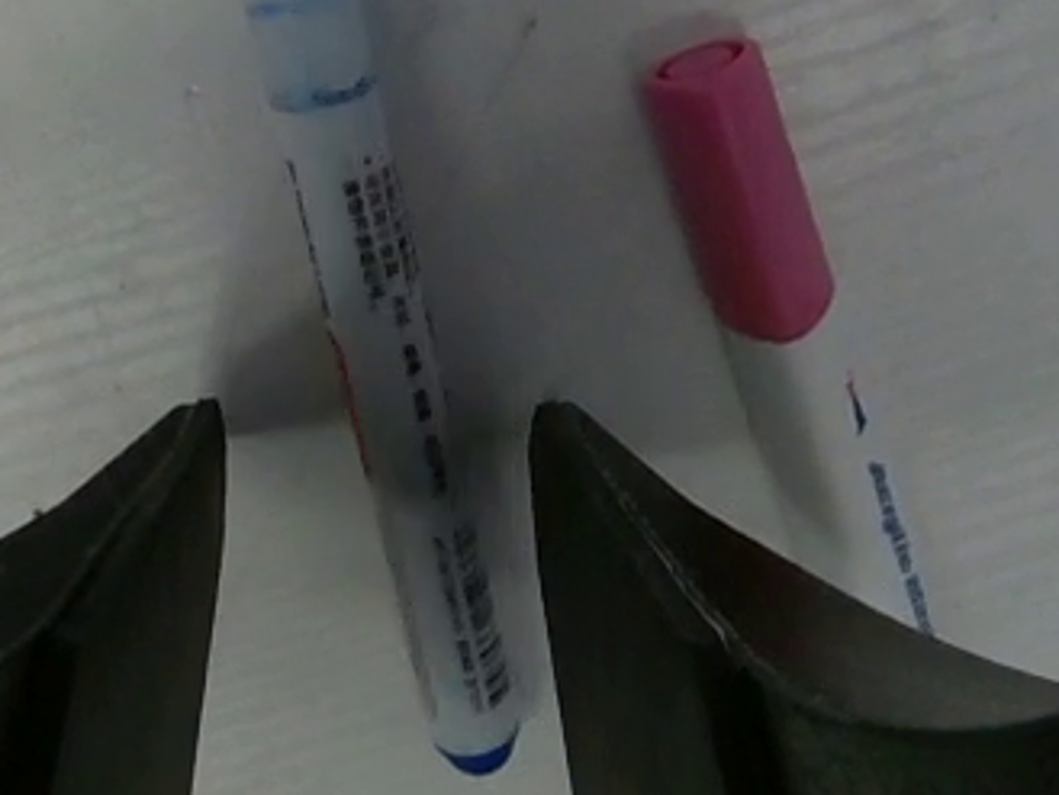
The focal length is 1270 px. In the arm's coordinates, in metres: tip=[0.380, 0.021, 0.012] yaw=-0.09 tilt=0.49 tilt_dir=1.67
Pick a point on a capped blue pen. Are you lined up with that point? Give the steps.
Capped blue pen: pixel (378, 300)
Where the gripper would land: (374, 375)
Offset right in the image ~ 0.002 m
Offset up in the image ~ 0.012 m
Image right, in the arm's axes = (cos(yaw), sin(yaw)) = (cos(-0.09), sin(-0.09)) = (0.996, -0.090)
Image up, in the arm's axes = (-sin(yaw), cos(yaw)) = (0.090, 0.996)
Move = offset right * image right + offset up * image up = 0.002 * (0.996, -0.090) + 0.012 * (0.090, 0.996) = (0.003, 0.012) m
New position = tip + move = (0.380, 0.021) + (0.003, 0.012) = (0.383, 0.033) m
Distance to move = sqrt(0.003**2 + 0.012**2) = 0.012 m
Lined up (within 0.02 m)? 0.012 < 0.02, so yes
